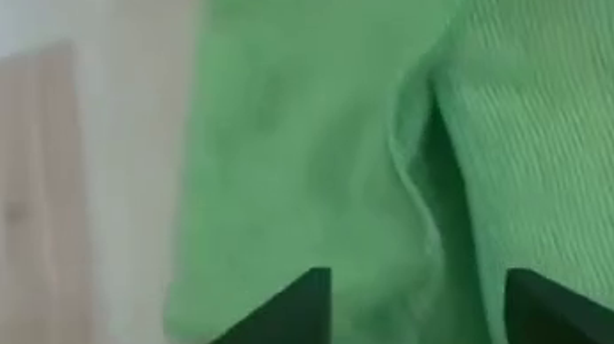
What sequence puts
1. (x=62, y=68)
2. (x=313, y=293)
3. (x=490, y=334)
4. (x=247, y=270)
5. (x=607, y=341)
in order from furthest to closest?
(x=62, y=68)
(x=247, y=270)
(x=490, y=334)
(x=313, y=293)
(x=607, y=341)

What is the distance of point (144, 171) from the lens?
18.3 centimetres

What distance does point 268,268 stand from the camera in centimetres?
15.7

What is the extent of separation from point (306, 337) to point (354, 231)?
0.073m

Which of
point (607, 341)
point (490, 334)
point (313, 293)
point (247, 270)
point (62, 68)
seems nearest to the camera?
point (607, 341)

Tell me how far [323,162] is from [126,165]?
0.065 meters

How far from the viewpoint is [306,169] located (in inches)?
6.36

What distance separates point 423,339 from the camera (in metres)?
0.140

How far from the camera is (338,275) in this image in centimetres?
14.8

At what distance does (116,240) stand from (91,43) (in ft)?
0.231

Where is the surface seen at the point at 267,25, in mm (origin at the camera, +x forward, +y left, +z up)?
(181, 12, 45)

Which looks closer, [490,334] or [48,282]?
[490,334]

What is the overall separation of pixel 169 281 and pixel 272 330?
9.9 cm

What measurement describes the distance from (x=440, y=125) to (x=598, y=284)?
0.058 metres

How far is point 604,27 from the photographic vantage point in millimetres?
150

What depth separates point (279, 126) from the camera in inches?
6.64

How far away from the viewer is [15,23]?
0.702 ft

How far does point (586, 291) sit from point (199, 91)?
0.125 m

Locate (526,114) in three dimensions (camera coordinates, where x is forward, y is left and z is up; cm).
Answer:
(14.9, -5.8, 1.5)

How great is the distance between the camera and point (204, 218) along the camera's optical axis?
0.168m

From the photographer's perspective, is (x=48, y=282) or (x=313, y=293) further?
(x=48, y=282)

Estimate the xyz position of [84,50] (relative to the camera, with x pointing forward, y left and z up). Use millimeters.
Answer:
(203, 74, 41)

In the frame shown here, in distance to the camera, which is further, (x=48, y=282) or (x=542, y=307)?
(x=48, y=282)
